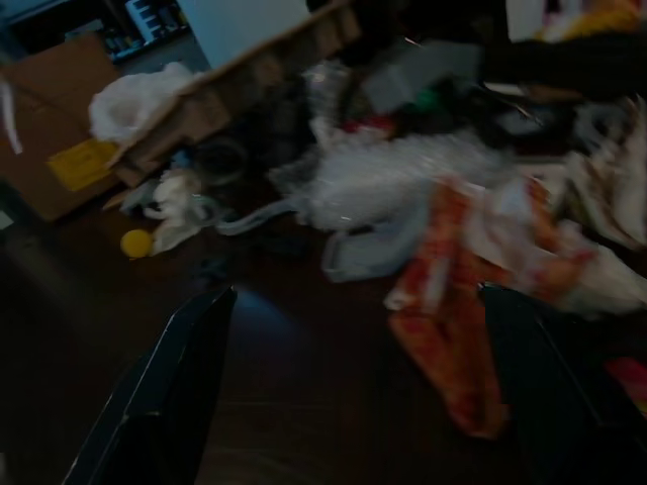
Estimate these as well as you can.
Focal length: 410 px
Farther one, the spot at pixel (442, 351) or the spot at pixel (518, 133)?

The spot at pixel (518, 133)

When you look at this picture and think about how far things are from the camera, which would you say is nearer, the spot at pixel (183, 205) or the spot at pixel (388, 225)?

The spot at pixel (388, 225)

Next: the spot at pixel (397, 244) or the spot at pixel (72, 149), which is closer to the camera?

The spot at pixel (397, 244)

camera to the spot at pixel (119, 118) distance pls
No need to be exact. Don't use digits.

Five hundred fifty-eight millimetres

